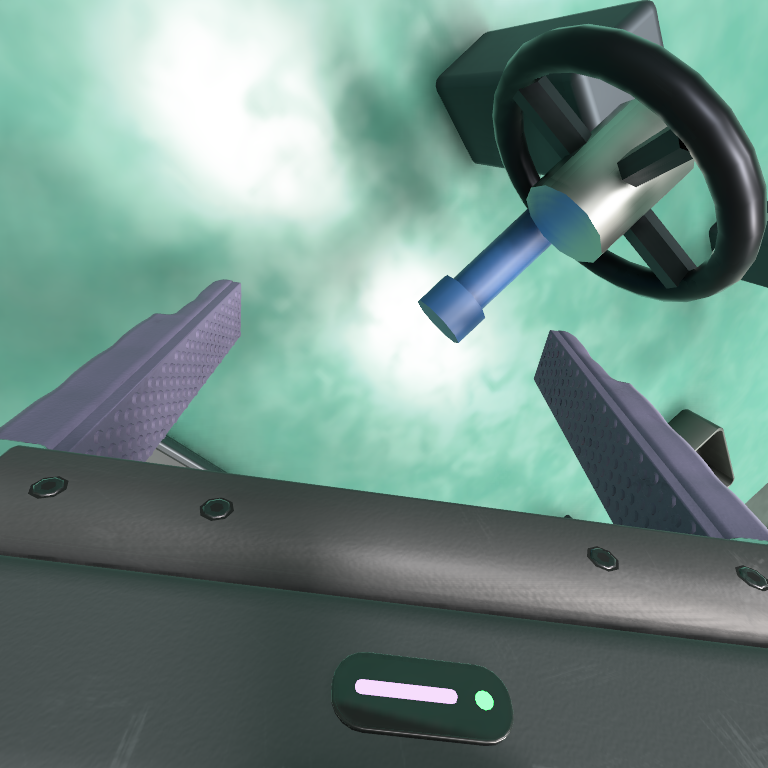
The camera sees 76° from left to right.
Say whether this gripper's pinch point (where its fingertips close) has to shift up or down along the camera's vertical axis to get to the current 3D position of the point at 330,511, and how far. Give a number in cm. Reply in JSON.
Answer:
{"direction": "down", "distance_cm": 4.1}

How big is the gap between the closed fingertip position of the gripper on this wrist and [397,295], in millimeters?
121

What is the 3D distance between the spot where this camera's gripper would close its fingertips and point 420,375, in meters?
0.158

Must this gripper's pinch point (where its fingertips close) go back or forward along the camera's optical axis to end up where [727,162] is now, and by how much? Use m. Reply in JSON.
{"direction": "back", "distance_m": 0.080}

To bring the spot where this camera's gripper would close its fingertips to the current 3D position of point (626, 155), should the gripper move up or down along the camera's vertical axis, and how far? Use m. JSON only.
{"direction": "up", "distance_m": 0.053}

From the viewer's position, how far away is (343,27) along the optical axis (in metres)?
0.240

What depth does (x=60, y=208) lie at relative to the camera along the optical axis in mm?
227

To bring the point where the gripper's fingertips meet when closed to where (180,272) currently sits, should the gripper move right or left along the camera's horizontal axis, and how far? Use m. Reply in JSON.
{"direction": "left", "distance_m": 0.113}

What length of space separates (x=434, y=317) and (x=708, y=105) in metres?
0.125

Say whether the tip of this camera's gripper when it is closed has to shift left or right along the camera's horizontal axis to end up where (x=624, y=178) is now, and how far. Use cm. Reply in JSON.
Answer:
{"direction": "right", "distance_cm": 7.5}

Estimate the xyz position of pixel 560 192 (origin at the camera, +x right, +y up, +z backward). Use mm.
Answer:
(60, 65, -164)

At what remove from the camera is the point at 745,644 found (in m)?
0.067

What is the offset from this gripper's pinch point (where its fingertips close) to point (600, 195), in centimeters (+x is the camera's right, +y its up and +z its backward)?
(6.8, 4.1, 4.6)

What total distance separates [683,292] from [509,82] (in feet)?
0.323

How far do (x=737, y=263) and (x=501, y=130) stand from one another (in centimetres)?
10.1

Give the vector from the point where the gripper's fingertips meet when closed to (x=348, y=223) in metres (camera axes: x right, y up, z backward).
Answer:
(-0.025, 0.073, -0.080)

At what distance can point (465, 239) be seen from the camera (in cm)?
32.5

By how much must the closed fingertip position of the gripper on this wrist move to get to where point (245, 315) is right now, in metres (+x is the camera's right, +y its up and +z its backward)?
(-0.085, 0.018, -0.079)

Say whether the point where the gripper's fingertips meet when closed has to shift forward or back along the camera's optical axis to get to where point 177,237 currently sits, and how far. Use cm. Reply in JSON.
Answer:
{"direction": "forward", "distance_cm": 4.5}

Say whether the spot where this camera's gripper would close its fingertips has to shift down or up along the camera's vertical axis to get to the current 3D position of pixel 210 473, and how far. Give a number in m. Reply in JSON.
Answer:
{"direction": "down", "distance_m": 0.036}
